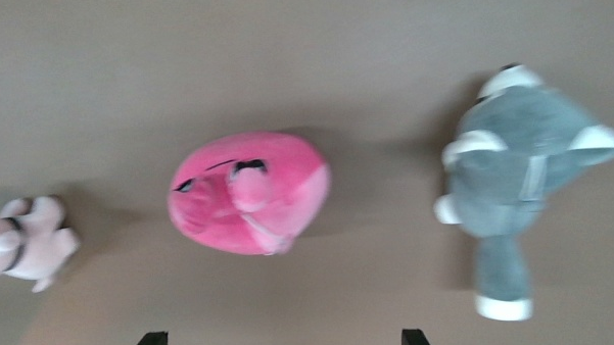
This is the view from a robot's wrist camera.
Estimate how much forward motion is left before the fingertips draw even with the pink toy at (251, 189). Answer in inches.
8.4 inches.
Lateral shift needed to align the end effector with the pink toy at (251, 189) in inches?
1.7 inches left.
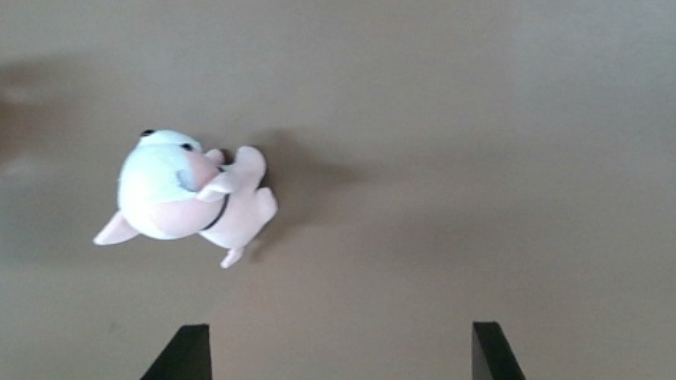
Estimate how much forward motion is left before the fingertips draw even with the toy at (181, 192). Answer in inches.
14.7 inches.
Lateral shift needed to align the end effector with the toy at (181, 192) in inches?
6.9 inches left.
